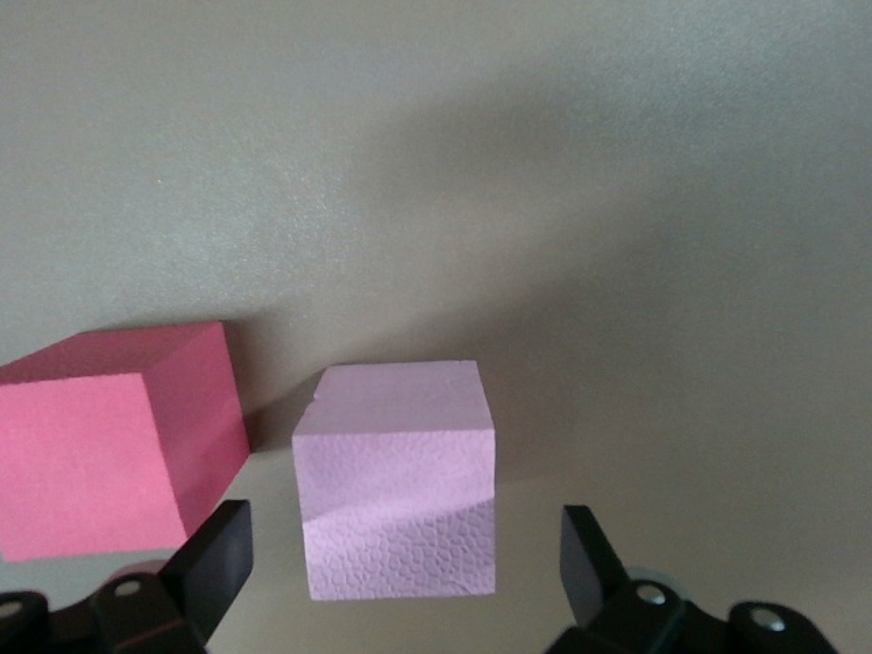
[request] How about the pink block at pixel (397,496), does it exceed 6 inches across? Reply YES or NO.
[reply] NO
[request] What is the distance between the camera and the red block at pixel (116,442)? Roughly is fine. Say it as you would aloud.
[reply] Six inches
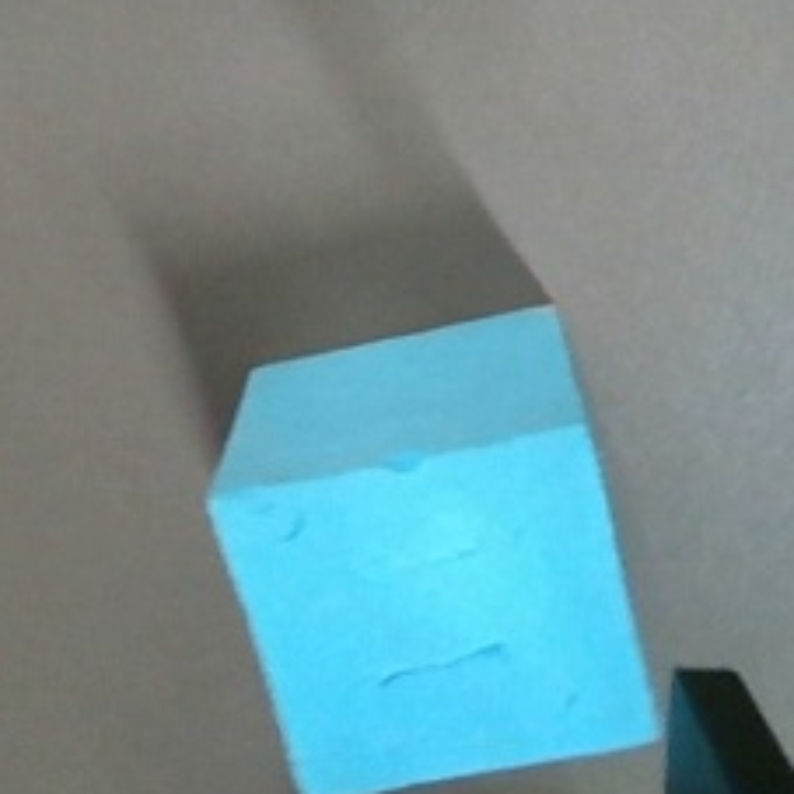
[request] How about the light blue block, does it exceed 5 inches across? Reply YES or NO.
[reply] NO
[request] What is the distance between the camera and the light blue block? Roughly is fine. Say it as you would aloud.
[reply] Eight inches
